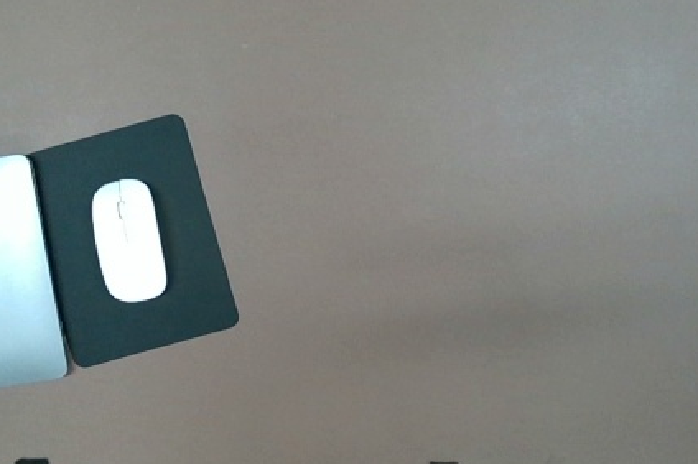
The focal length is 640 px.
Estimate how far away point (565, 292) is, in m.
0.62
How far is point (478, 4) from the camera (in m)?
0.59
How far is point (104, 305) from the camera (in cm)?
60.0
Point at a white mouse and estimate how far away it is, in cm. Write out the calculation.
Pixel: (120, 209)
Edge pixels: (117, 182), (139, 301)
Size in pixels = √((139 - 117)² + (301 - 182)²) = 121 px
Physical size ≈ 11.2 cm
Distance from the camera = focal length · physical size / size in pixels = 640 · 11.2 / 121 = 59.2 cm
